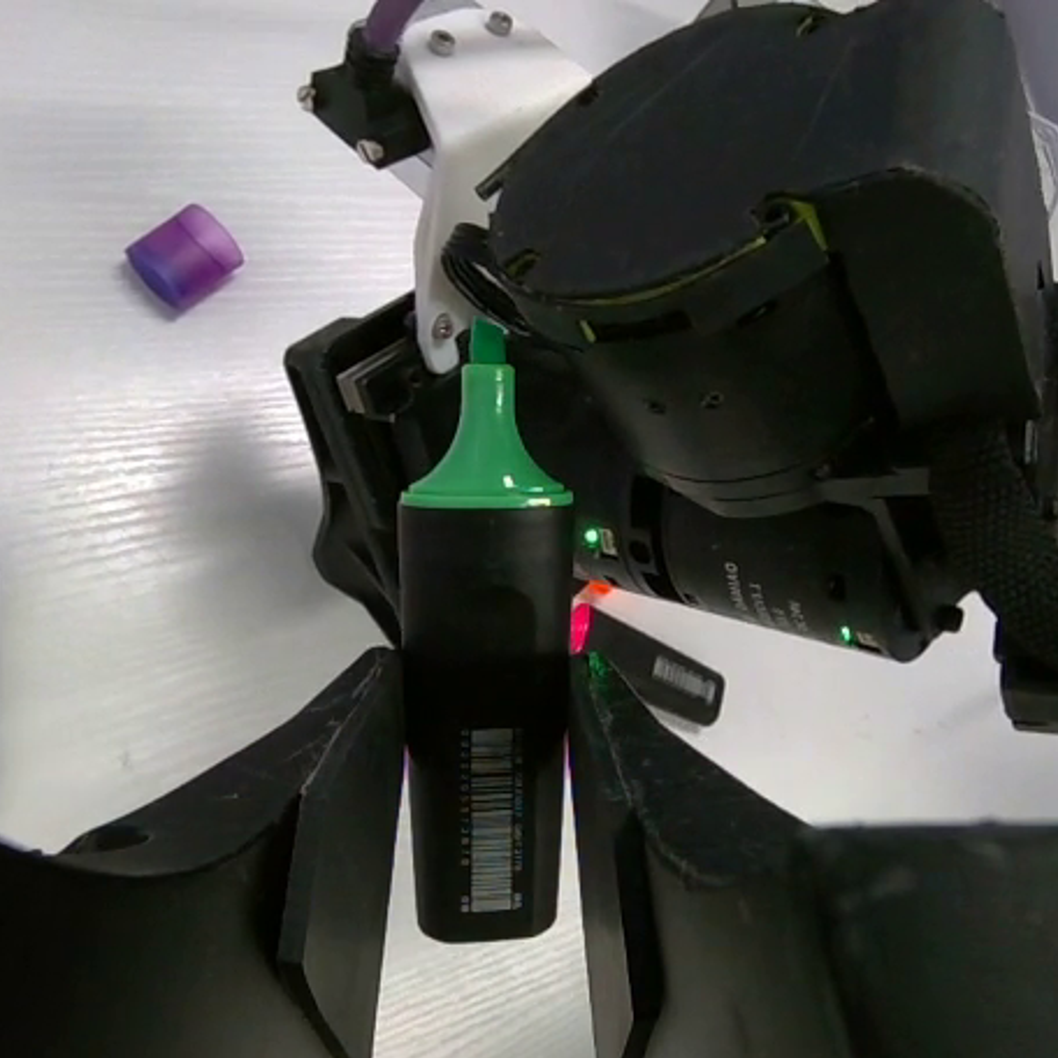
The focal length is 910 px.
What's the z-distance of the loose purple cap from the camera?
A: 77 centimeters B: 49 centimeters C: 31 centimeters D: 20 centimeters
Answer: C: 31 centimeters
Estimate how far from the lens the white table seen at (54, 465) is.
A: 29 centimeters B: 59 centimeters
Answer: A: 29 centimeters
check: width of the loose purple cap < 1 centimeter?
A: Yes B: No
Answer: B: No
